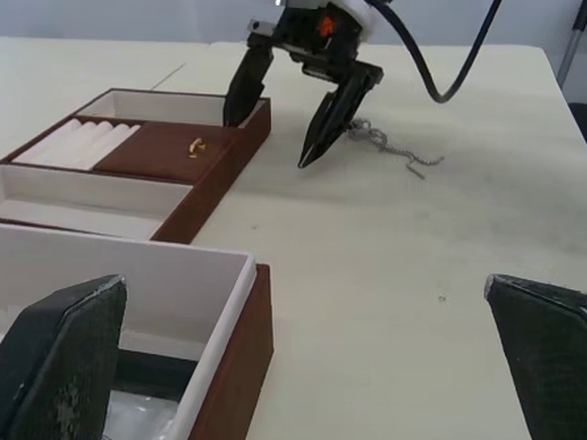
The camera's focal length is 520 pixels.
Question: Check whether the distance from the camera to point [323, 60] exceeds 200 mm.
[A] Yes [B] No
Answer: A

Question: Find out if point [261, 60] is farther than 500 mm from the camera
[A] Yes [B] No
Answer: B

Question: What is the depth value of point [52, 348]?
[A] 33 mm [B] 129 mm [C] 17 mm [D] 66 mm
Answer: D

